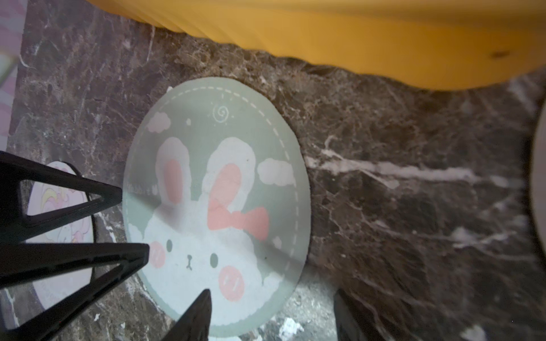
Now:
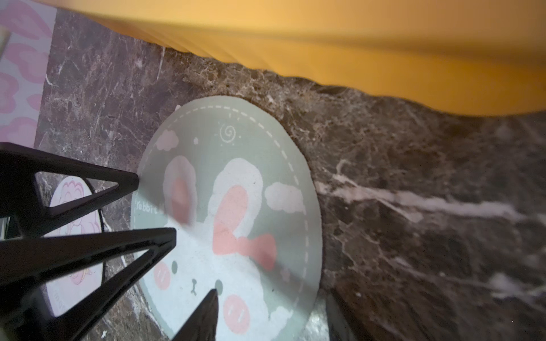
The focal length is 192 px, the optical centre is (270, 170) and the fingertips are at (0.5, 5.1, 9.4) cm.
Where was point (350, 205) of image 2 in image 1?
[336, 177]
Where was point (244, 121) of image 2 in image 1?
[237, 101]
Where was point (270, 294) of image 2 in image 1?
[264, 261]
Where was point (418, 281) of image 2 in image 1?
[395, 239]
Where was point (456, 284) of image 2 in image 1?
[426, 239]
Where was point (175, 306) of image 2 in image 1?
[171, 282]
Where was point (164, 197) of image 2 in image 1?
[157, 178]
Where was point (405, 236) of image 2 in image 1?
[384, 201]
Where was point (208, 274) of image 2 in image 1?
[203, 249]
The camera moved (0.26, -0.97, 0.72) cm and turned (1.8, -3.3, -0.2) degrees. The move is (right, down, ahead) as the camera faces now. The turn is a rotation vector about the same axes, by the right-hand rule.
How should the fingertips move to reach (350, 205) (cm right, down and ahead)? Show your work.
In image 1: (336, 177)
Lens distortion: small
Without the rotation = (336, 177) rotated by (-1.8, 3.3, 0.2) degrees = (349, 184)
Parallax in y = 184 − 205 = -21 px
Pixels from centre = 184 − 170 = 14 px
Depth = (focal length × move down − pixels from centre × move ahead) ÷ parallax = (192 × (-0.97) − 14 × 0.72) ÷ (-21) = (-186.24 − 10.08) ÷ (-21) = -196.32 ÷ (-21) = 9.3 cm
Right of the camera = (x − centre x) × depth ÷ focal length = (350 − 270) × 9.3 ÷ 192 = 3.9 cm
Down from the camera = (y − centre y) × depth ÷ focal length = (205 − 170) × 9.3 ÷ 192 = 1.7 cm
Offset = (right, down, depth) − fingertips = (3.9, 1.7, 9.3) − (0.5, 5.1, 9.4) = (3.4, -3.4, -0.1) cm
Is that point where the fingertips would close? no
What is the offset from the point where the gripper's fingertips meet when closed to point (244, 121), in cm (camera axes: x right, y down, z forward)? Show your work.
In image 1: (237, 101)
Lens distortion: small, but non-square pixels can throw off triangulation
Depth by eye ≈ 12.9 cm
Right of the camera ≈ -1.7 cm
Down from the camera ≈ -3.1 cm
Offset = (right, down, depth) − fingertips = (-1.7, -3.1, 12.9) − (0.5, 5.1, 9.4) = (-2.2, -8.2, 3.5) cm
Is that point where the fingertips would close? no
